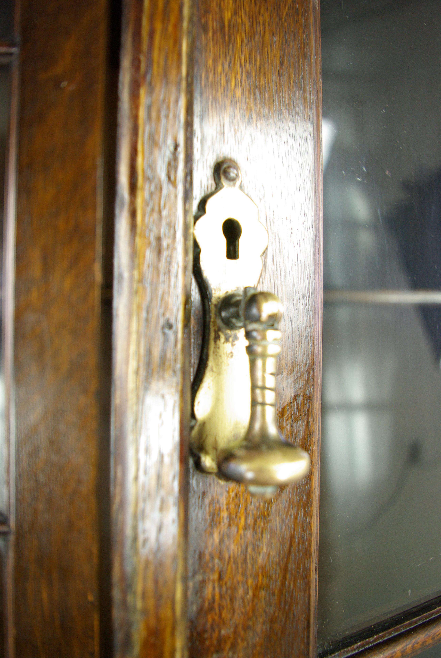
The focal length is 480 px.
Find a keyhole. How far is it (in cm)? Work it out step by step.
Position in the image: (232, 237)
Edges: (230, 217), (233, 260)
Apparent span = sqrt((233 - 230)^2 + (260 - 217)^2) = 43 px
True span ≈ 1.3 cm
Distance = focal length * true span / apparent span = 480 * 1.3 / 43 = 14.5 cm
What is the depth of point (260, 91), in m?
0.152
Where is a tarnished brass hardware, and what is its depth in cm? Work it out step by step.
Position in the image: (238, 347)
Edges: (223, 162), (254, 494)
Apparent span = sqrt((254 - 223)^2 + (494 - 162)^2) = 333 px
True span ≈ 9.6 cm
Distance = focal length * true span / apparent span = 480 * 9.6 / 333 = 13.8 cm
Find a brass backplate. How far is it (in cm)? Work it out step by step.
Position in the image: (223, 339)
Edges: (215, 471), (233, 163)
Apparent span = sqrt((233 - 215)^2 + (471 - 163)^2) = 309 px
True span ≈ 9.0 cm
Distance = focal length * true span / apparent span = 480 * 9.0 / 309 = 14.0 cm
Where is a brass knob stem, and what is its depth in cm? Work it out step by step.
Position in the image: (263, 430)
Edges: (261, 293), (265, 497)
Apparent span = sqrt((265 - 261)^2 + (497 - 293)^2) = 204 px
True span ≈ 5.1 cm
Distance = focal length * true span / apparent span = 480 * 5.1 / 204 = 12.0 cm
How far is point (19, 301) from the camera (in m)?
0.137
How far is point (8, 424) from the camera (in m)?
0.138
